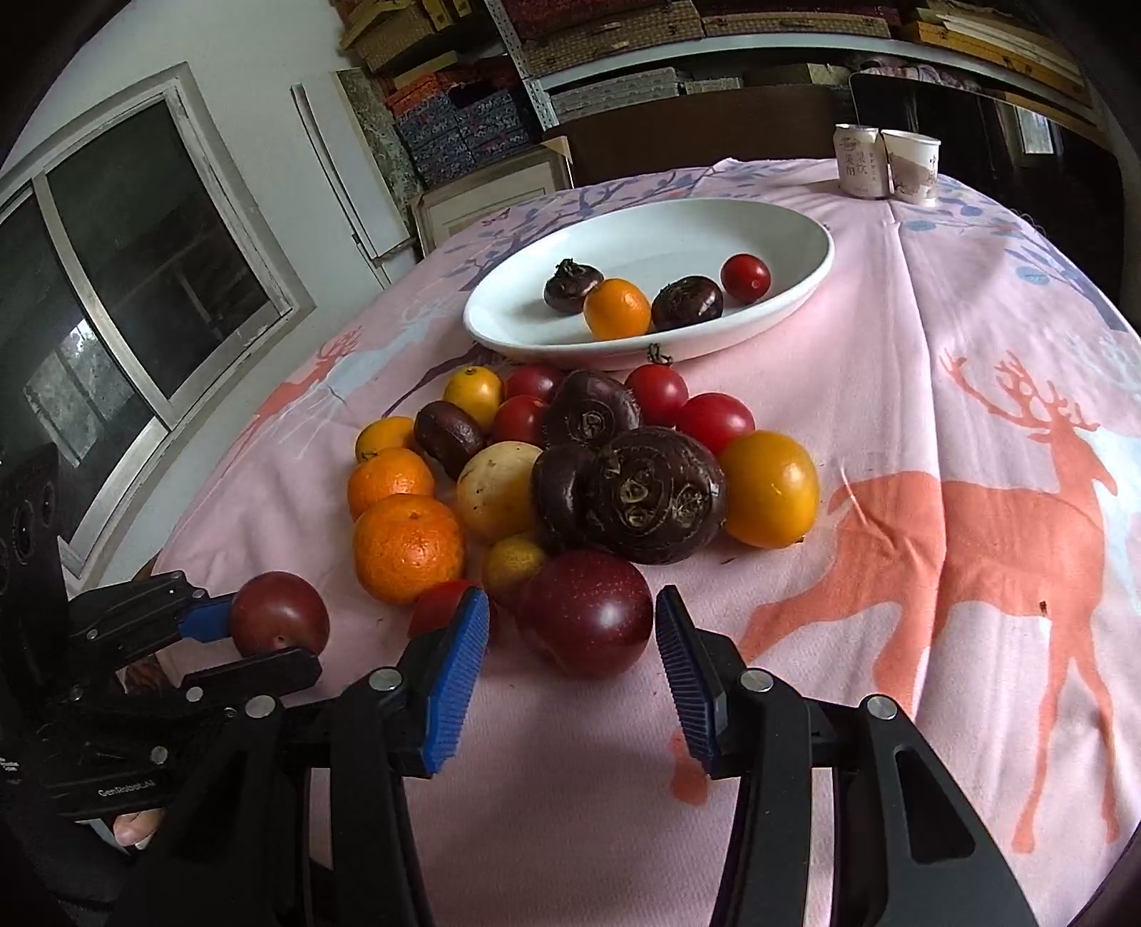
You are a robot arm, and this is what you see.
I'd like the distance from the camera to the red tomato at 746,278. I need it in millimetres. 220 mm
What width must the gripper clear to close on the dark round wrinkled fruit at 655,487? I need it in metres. 0.040 m
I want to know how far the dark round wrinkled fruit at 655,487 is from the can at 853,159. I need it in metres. 0.507 m
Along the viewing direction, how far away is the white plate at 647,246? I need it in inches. 13.1 in
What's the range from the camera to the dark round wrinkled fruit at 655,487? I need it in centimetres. 11.8 cm
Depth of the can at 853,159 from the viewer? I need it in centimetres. 31.1 cm
